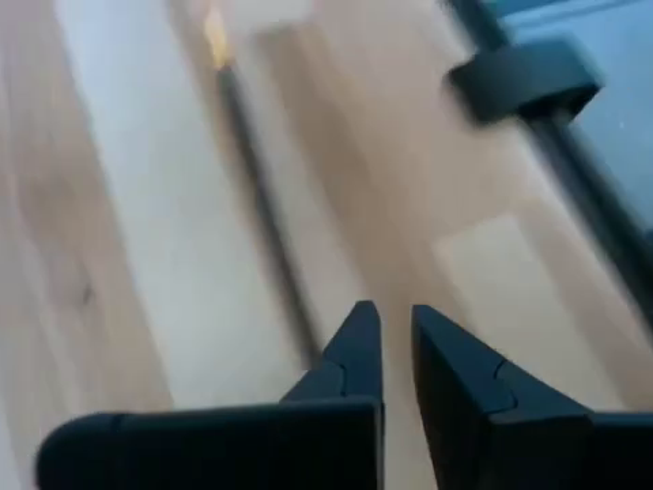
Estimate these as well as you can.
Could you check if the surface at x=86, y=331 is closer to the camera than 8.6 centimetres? no
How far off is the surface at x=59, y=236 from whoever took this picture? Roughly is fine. 14 centimetres
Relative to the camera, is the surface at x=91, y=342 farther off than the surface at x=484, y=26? no
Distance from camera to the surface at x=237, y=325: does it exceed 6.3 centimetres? yes
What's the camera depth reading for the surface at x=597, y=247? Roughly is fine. 14 centimetres
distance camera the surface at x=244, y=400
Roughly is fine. 12 centimetres
